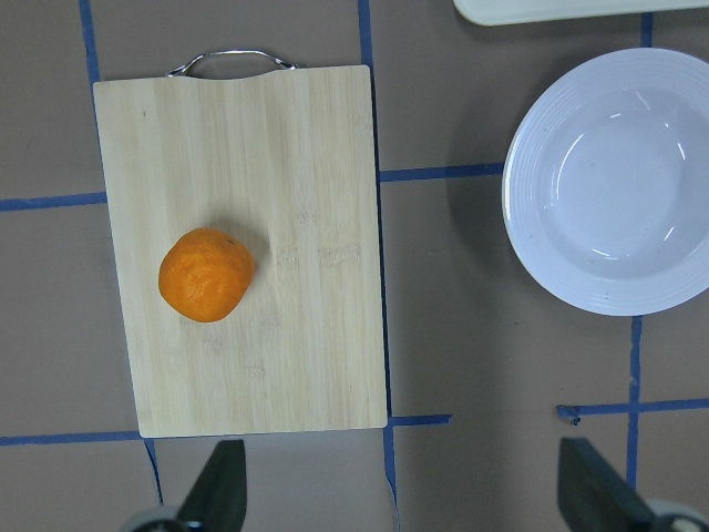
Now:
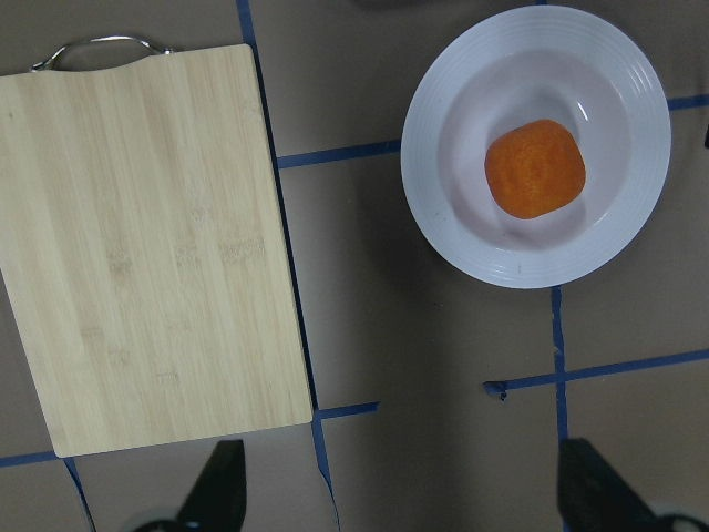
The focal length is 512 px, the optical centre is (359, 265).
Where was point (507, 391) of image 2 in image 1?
[580, 417]
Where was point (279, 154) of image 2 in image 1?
[382, 168]
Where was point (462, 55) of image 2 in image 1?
[570, 88]
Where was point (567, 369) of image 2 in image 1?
[642, 400]
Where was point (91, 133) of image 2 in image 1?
[214, 135]
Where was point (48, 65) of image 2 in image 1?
[183, 72]
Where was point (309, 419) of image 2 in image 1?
[383, 424]
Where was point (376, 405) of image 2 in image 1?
[448, 417]
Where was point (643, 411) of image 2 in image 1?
out of view
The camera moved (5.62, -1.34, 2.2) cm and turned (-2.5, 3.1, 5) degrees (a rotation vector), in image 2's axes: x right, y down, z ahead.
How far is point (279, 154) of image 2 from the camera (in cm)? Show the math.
Same point in image 1: (382, 168)
Lens distortion: small
Corrected for the turn = (382, 168) rotated by (2.5, -3.1, -5) degrees = (345, 144)
Disparity in x = 345 - 279 = 66 px
Pixels from centre = 345 - 359 = -14 px
Depth = (focal length * move right - pixels from centre * move ahead) / disparity = (512 * 5.62 - (-14) * 2.2) / 66 = (2877.44 - (-30.8)) / 66 = 2908.24 / 66 = 44.1 cm
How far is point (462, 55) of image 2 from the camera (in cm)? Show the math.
Same point in image 1: (570, 88)
Lens distortion: small
Corrected for the turn = (570, 88) rotated by (2.5, -3.1, -5) degrees = (525, 50)
Disparity in x = 525 - 462 = 63 px
Pixels from centre = 525 - 359 = 166 px
Depth = (focal length * move right - pixels from centre * move ahead) / disparity = (512 * 5.62 - 166 * 2.2) / 63 = (2877.44 - 365.2) / 63 = 2512.24 / 63 = 39.9 cm
